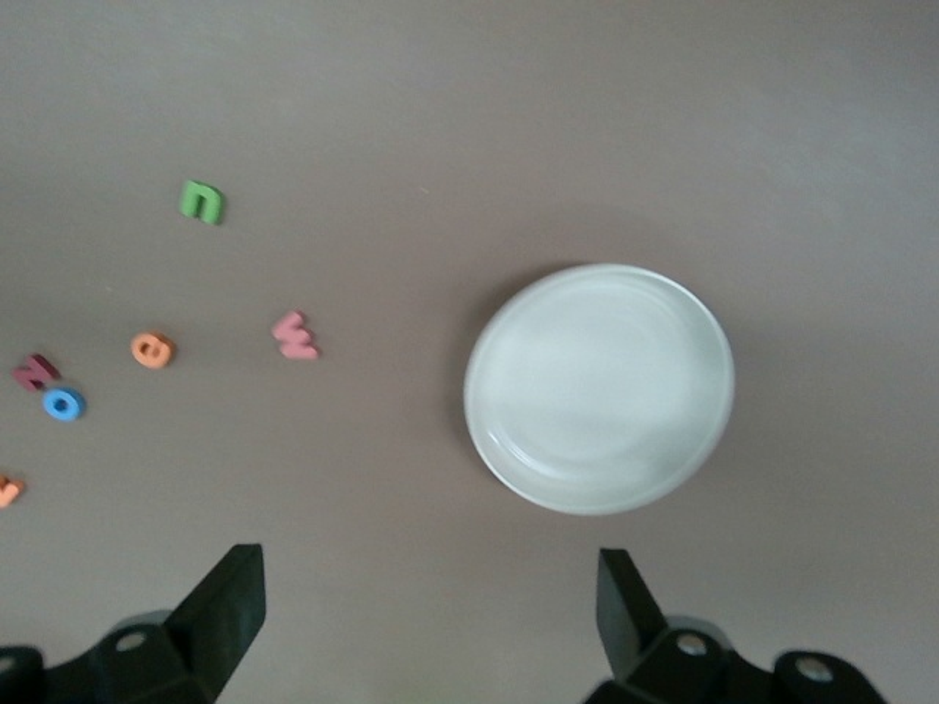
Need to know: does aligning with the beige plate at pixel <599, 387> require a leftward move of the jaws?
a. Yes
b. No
b.
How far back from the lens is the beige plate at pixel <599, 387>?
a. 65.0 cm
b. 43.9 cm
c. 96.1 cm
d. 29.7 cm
b.
